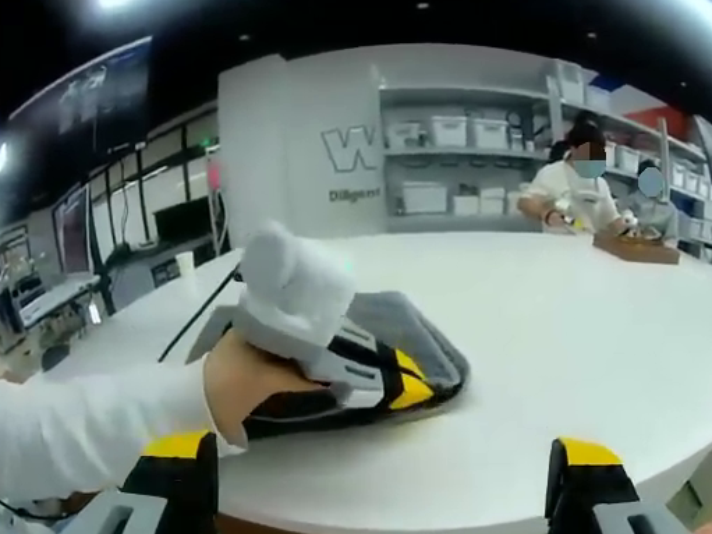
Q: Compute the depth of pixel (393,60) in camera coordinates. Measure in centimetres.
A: ~249 centimetres
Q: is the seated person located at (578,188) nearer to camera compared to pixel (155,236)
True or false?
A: true
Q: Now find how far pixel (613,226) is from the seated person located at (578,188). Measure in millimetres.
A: ~303 millimetres
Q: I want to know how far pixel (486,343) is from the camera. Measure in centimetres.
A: ~35 centimetres
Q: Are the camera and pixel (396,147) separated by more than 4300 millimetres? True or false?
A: false
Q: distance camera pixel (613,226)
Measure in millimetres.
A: ~1131 millimetres
